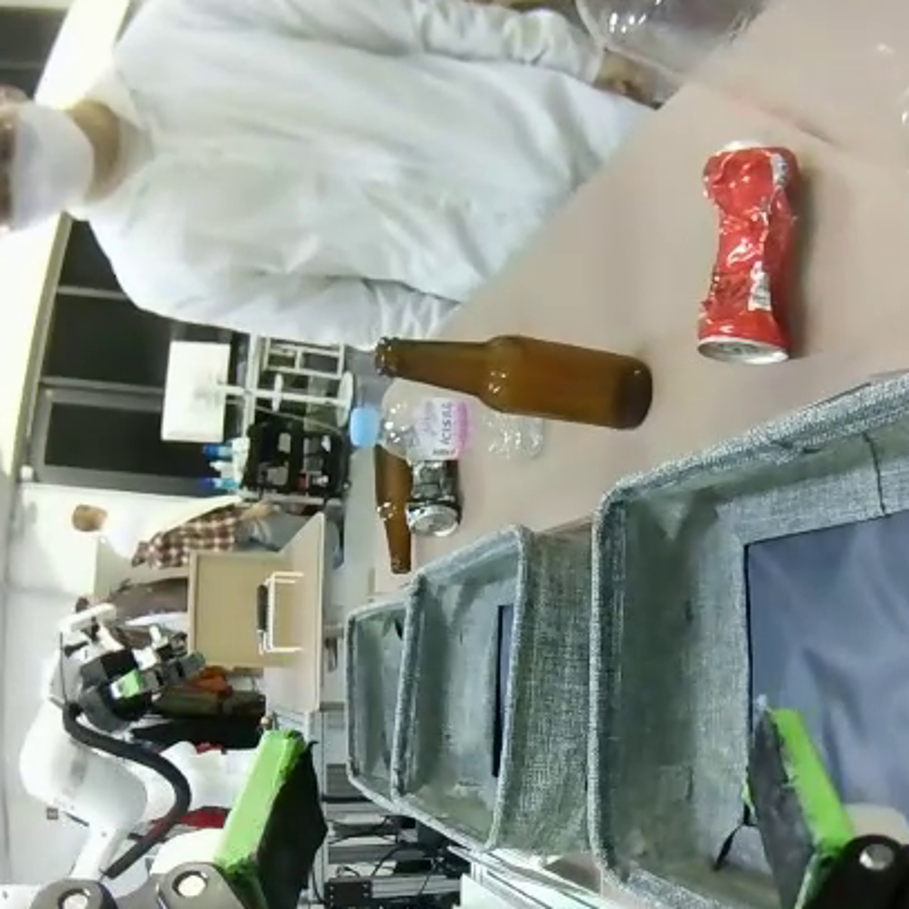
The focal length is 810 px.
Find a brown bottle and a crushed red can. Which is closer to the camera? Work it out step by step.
Brown bottle: at (521, 374), depth ≈ 51.8 cm
Crushed red can: at (749, 182), depth ≈ 41.4 cm
Compare the depths: 41.4 < 51.8
Answer: crushed red can
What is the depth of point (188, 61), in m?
0.65
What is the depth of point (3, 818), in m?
4.20
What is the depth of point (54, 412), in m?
4.76
